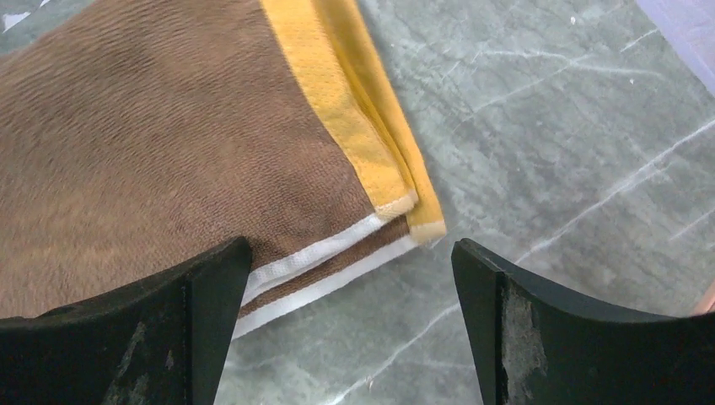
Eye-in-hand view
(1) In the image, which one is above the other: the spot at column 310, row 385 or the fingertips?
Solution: the fingertips
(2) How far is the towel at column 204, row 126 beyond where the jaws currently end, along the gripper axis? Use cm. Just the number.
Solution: 3.9
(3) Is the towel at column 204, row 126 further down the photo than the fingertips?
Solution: no
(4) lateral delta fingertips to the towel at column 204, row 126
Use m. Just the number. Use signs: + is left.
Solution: +0.061
